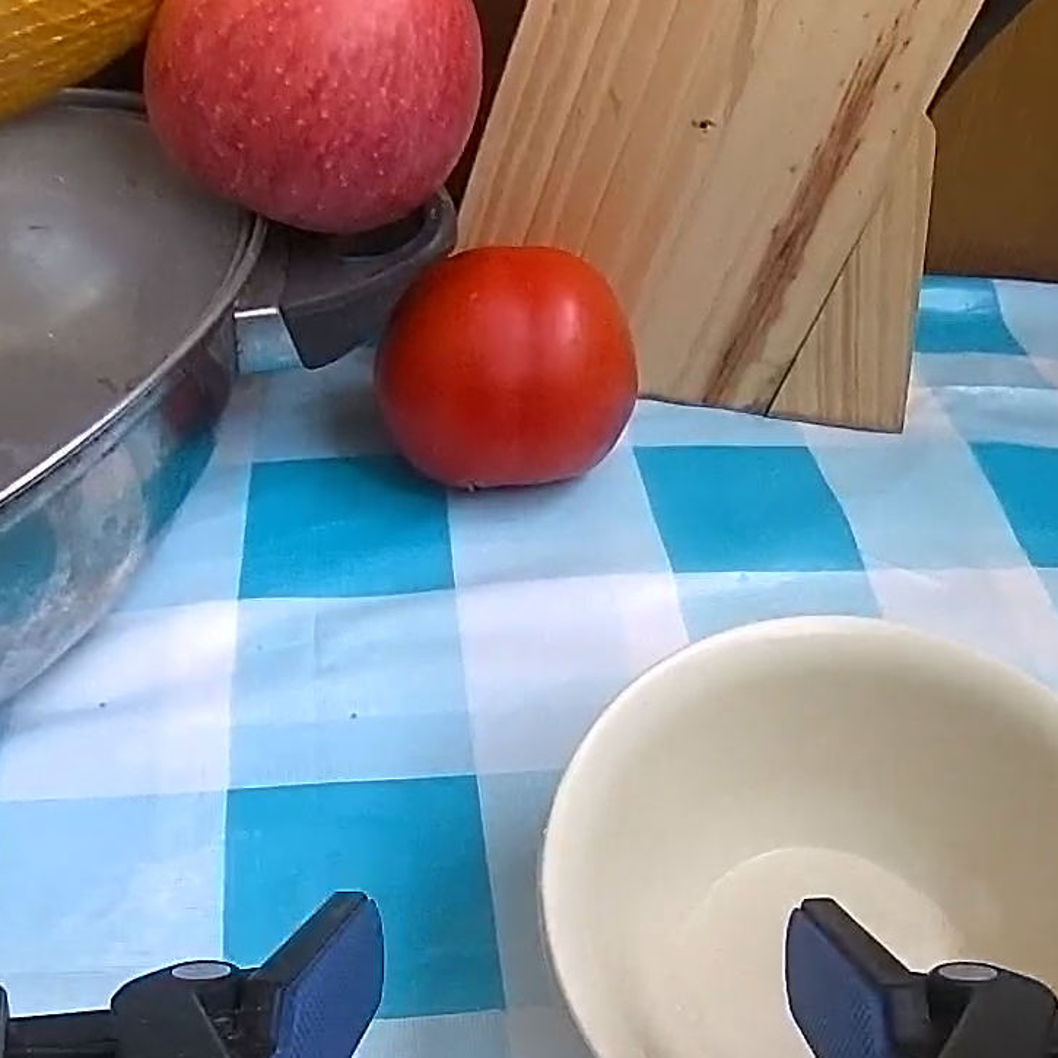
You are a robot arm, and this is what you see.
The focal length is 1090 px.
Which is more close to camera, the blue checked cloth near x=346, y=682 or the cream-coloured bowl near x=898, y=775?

That's the cream-coloured bowl.

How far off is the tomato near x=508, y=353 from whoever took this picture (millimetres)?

Roughly 263 mm.

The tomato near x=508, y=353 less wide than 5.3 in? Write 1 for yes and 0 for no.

1

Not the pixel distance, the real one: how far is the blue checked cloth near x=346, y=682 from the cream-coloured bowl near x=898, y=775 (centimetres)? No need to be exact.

They're about 13 cm apart.

